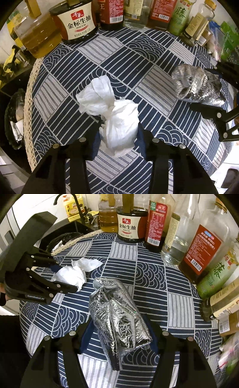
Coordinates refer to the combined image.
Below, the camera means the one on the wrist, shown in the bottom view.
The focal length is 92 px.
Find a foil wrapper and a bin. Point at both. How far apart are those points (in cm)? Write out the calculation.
Foil wrapper: pixel (118, 313), depth ≈ 8.4 cm
Bin: pixel (64, 239), depth ≈ 48.0 cm
Gap across the image ≈ 54.9 cm
Depth gap = 48.0 - 8.4 = 39.6 cm
Distance = √(gap across the image² + depth gap²) = √(54.9² + 39.6²) = 67.7 cm
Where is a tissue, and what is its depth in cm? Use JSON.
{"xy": [72, 276], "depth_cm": 15.5}
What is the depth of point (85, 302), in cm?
16.9
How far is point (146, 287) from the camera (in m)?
0.180
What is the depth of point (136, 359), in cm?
11.8
